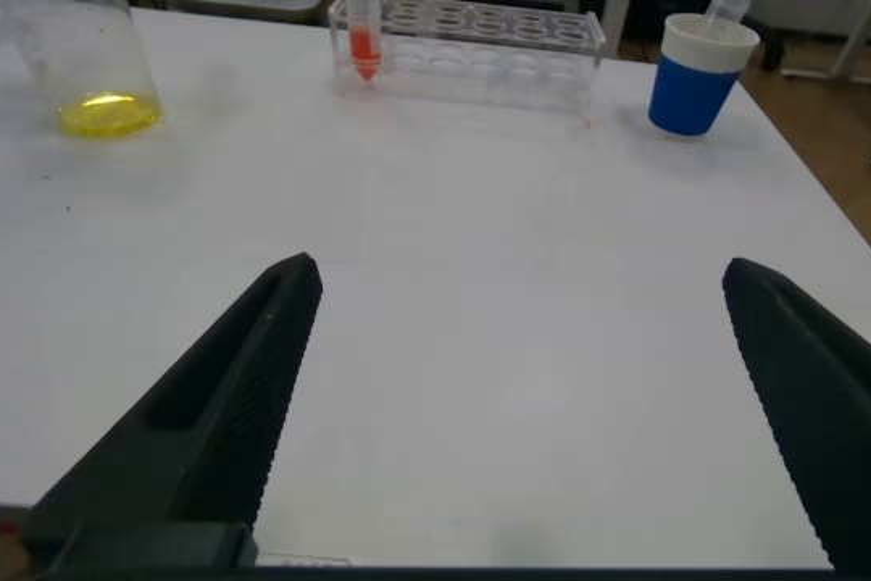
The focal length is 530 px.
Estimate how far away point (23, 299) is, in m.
0.281
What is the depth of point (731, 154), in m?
0.477
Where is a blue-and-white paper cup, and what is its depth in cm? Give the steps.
Position in the image: (704, 62)
Endpoints: (687, 136), (710, 39)
Span in the image = sqrt((710 - 687)^2 + (136 - 39)^2) = 100 px
Physical span ≈ 8.6 cm
Distance from the camera = focal length * physical span / span in the image = 530 * 8.6 / 100 = 45.6 cm
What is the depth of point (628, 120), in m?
0.509
